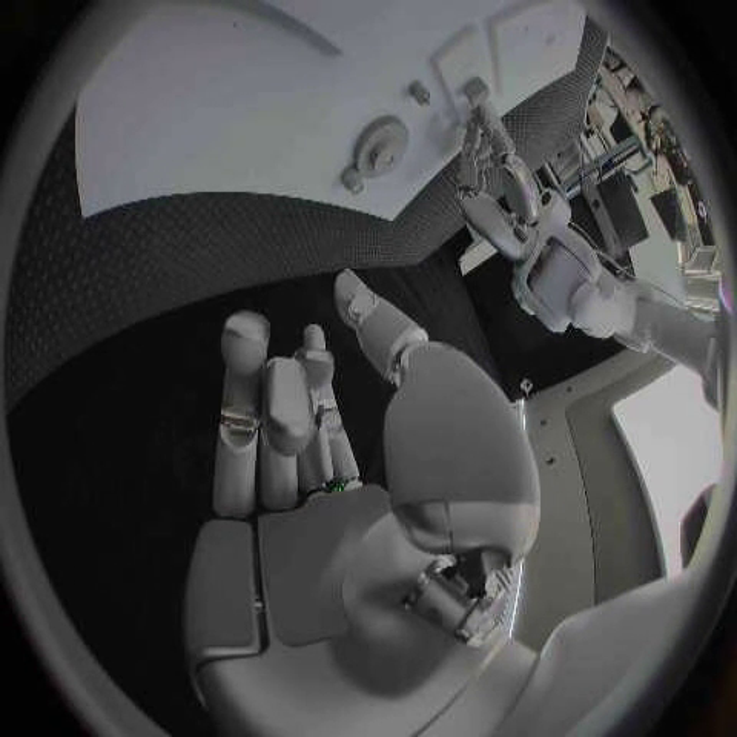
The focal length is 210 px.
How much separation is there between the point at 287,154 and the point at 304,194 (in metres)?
0.049

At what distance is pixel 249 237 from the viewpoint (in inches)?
7.07

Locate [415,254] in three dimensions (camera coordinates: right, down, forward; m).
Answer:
(0.156, -0.273, 0.574)

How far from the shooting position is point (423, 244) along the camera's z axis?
1.764 ft

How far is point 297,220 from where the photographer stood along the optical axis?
0.667ft

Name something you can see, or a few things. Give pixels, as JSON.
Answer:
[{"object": "board", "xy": [232, 92]}]

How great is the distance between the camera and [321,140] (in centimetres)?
12.8

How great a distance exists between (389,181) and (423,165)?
54 millimetres

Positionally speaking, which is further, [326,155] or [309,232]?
[309,232]

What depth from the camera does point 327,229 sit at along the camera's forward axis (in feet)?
0.828

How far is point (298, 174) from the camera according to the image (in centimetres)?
14.7

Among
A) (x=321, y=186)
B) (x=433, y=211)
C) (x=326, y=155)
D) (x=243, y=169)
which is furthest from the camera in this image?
(x=433, y=211)

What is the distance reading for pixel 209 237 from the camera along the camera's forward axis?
0.145 m

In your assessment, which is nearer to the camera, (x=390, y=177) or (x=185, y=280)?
(x=185, y=280)

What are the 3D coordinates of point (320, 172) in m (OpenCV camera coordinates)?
(-0.041, -0.147, 0.159)

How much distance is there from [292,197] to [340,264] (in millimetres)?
201

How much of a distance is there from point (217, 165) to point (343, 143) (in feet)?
0.347

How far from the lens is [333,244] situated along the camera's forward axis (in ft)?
0.969
